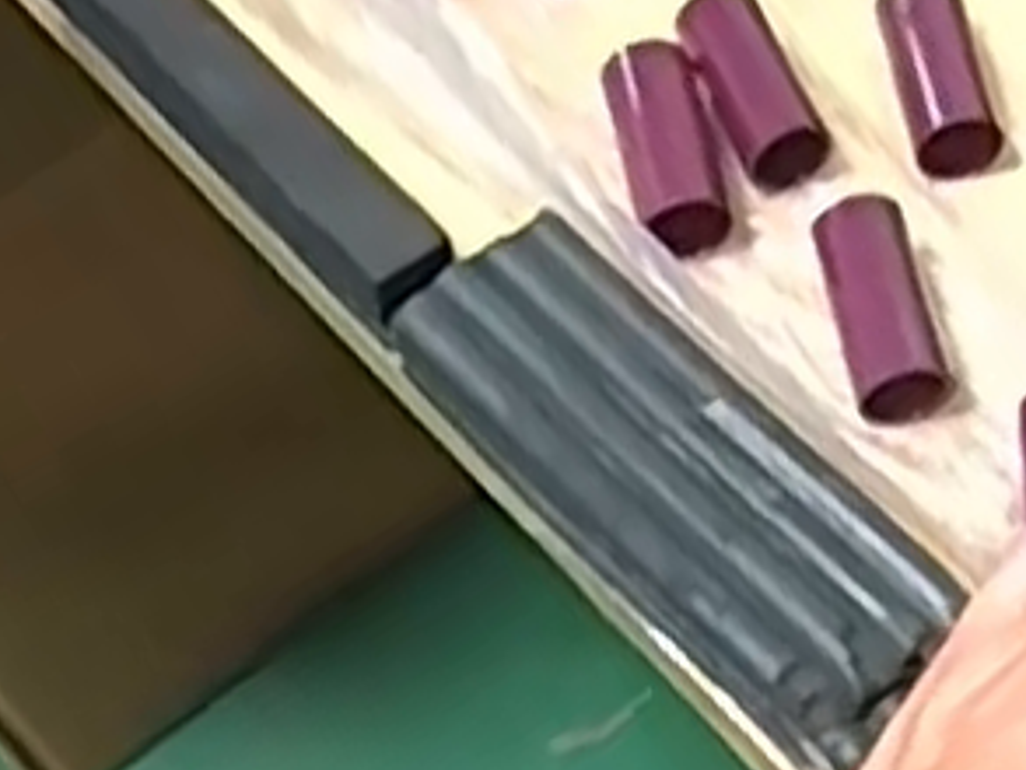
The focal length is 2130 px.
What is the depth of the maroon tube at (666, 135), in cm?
47.1
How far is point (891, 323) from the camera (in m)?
0.442
